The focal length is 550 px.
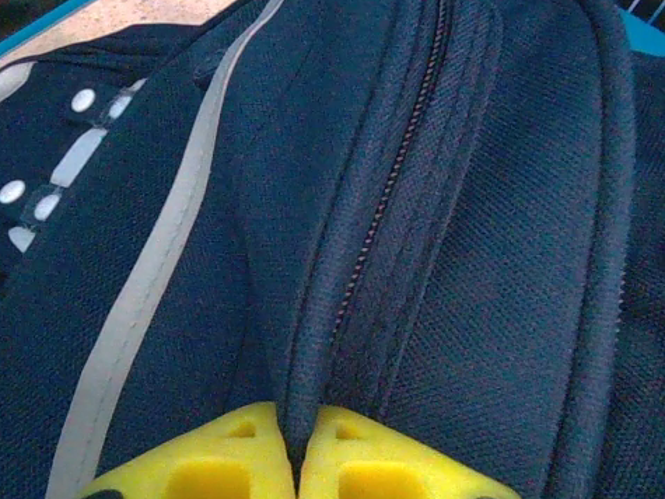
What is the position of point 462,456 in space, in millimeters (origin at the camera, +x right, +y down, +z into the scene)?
(20, 32, 87)

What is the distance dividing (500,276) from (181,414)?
0.070 metres

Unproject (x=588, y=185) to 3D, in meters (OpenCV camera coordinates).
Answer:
(0.046, -0.011, 0.100)

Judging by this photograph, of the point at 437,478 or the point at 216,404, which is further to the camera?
the point at 216,404

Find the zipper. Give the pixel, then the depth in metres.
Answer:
(395, 167), 0.092 metres

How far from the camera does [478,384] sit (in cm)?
9.1

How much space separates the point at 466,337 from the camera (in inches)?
3.71

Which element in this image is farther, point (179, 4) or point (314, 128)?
point (179, 4)

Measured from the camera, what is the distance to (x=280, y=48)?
0.121 meters

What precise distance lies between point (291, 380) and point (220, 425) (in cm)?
1.3

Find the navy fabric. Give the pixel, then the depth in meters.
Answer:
(485, 237), 0.100 meters

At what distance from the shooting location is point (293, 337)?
0.081 metres

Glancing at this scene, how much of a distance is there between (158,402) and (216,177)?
53 millimetres

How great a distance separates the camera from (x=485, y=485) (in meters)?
0.068

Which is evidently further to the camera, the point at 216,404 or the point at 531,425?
the point at 216,404

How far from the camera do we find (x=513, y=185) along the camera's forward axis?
0.334ft

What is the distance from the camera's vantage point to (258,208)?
0.105 metres

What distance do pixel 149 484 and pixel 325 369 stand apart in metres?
0.029

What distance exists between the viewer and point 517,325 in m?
0.094
